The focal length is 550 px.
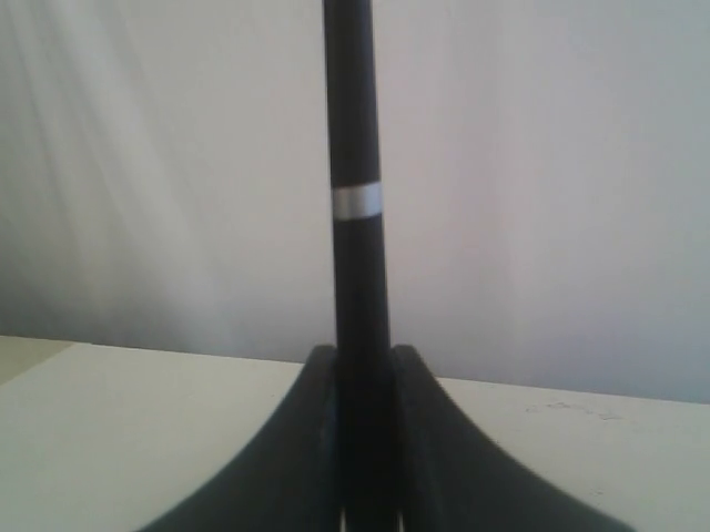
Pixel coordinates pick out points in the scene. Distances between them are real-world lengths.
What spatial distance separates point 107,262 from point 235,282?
0.278 meters

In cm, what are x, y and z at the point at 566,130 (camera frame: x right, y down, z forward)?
(20.7, -10.9, 53.6)

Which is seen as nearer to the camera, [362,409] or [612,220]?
[362,409]

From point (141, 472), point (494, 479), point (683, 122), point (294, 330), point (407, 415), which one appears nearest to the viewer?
point (494, 479)

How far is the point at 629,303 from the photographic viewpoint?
57.1 cm

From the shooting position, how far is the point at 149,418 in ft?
2.465

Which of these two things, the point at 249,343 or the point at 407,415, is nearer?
the point at 407,415

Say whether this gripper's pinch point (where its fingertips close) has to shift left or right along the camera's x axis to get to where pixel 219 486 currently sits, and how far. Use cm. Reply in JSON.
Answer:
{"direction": "left", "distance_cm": 1.9}

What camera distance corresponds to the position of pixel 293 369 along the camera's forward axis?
2.620 feet

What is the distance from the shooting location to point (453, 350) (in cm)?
69.1

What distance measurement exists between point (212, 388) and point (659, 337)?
0.578 meters

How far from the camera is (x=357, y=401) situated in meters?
0.109

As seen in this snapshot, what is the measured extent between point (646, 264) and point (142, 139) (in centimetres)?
68.7

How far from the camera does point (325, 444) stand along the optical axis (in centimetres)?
8.9

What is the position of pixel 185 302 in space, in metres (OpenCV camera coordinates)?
(-0.280, 0.101, 0.915)

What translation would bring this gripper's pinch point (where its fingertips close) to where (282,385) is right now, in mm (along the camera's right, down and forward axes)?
(-100, 165, 635)

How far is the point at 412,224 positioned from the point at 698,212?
0.940 ft

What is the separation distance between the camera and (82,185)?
92.1cm

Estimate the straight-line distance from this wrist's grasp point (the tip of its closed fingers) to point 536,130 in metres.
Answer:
0.487

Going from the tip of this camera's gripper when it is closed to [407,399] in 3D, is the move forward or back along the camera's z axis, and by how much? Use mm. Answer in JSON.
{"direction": "back", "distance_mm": 25}

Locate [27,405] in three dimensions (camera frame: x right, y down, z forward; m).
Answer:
(-0.525, 0.263, 0.886)

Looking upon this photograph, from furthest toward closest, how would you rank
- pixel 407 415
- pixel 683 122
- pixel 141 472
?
pixel 141 472, pixel 683 122, pixel 407 415

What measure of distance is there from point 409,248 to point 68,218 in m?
0.652

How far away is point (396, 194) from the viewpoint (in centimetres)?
64.6

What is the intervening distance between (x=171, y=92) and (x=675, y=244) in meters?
0.644

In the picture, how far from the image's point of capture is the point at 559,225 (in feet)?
1.883

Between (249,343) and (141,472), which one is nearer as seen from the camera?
(141,472)
